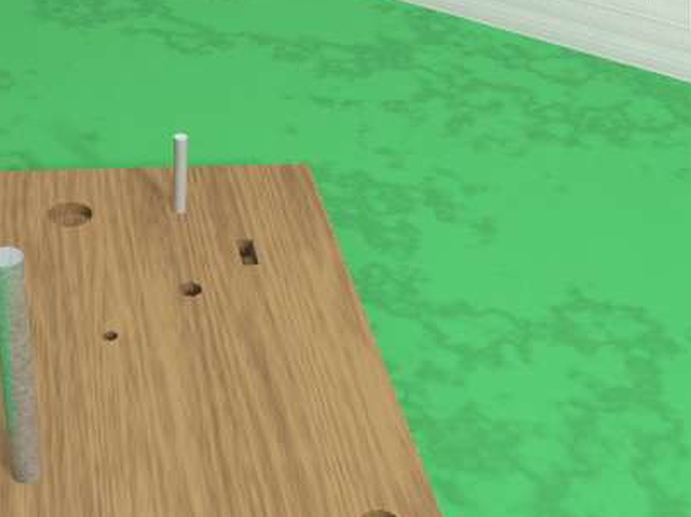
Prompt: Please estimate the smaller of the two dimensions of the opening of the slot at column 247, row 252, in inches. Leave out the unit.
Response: 0.2

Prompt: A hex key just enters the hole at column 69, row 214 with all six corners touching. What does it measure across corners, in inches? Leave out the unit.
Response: 0.5

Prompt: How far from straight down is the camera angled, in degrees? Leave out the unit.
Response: 55

